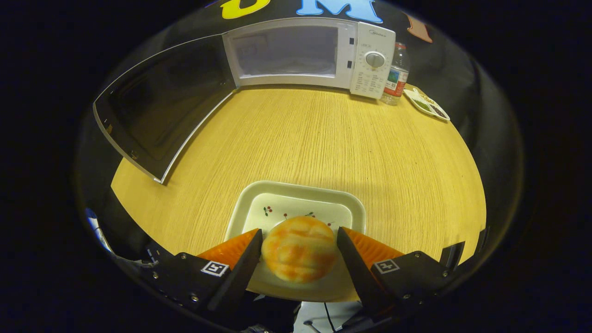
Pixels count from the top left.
Q: How far away from the viewer does point (x=292, y=184) sit?
a: 36.2 centimetres b: 18.4 centimetres c: 71.5 centimetres
A: b: 18.4 centimetres
Q: Determine whether point (x=361, y=238) is positioned farther from the camera than point (x=224, y=226).
a: No b: Yes
A: a: No
Q: What distance separates point (x=275, y=217) from the camera?
a: 17.9 centimetres b: 9.3 centimetres
A: a: 17.9 centimetres
Q: Is it the case that point (x=395, y=131) lies farther from the camera than point (x=312, y=180)?
a: No b: Yes
A: b: Yes
Q: What's the z-distance of point (x=254, y=126) from the camera?
a: 240.7 centimetres b: 56.0 centimetres c: 27.0 centimetres d: 116.1 centimetres
A: c: 27.0 centimetres
Q: What's the 3D distance point (x=254, y=126) to point (x=292, y=184)?
a: 16.7 centimetres b: 8.8 centimetres c: 4.6 centimetres d: 31.7 centimetres
A: a: 16.7 centimetres
